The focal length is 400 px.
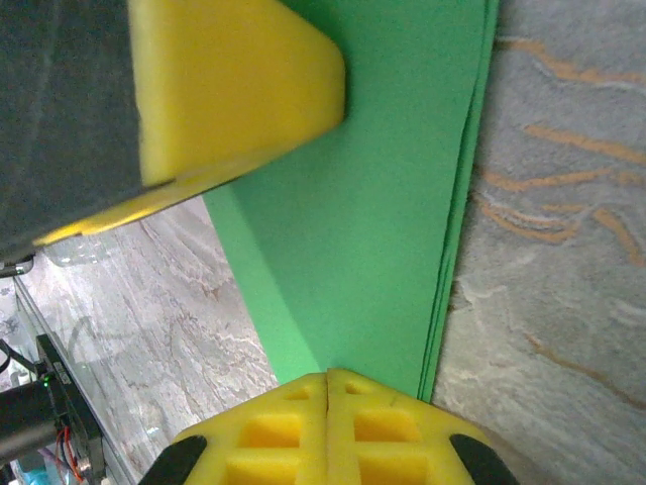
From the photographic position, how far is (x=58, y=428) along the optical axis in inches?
14.40

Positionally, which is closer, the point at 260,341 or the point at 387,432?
the point at 387,432

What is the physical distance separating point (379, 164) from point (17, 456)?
452 millimetres

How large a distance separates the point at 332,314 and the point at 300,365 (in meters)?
0.022

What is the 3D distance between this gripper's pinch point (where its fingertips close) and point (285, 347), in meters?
0.019

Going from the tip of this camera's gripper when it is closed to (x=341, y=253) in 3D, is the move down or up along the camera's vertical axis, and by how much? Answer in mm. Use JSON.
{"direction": "up", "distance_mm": 33}

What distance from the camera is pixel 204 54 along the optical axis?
0.055 metres

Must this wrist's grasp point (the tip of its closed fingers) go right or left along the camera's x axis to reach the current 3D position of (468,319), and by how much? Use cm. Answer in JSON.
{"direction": "right", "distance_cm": 2.4}

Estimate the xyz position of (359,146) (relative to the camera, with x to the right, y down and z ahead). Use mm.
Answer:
(7, -18, 75)

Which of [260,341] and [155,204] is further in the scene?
[260,341]

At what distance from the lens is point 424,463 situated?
2.29 inches

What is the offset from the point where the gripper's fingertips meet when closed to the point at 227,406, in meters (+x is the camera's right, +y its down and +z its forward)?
(-0.036, 0.024, 0.048)

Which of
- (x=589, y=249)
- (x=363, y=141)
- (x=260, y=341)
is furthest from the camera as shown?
(x=260, y=341)

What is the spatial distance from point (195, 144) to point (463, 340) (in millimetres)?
55

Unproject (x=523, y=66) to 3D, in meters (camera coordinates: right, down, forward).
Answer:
(0.028, -0.025, 0.055)

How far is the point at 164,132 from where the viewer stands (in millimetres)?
53

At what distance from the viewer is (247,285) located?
0.378 ft

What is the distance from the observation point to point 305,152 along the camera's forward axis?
0.281ft

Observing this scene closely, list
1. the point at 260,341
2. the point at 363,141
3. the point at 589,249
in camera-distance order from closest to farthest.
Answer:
the point at 589,249
the point at 363,141
the point at 260,341

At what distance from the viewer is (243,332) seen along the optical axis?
0.406ft

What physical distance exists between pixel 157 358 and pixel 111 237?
0.069 m

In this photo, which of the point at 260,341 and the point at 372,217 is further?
the point at 260,341

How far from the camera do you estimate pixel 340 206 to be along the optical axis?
81 millimetres

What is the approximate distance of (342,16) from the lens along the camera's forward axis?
7.2cm

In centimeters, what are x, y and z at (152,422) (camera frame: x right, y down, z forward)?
(-9.2, 9.7, 21.0)

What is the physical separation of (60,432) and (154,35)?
0.439 metres

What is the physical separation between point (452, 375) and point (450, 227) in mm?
28
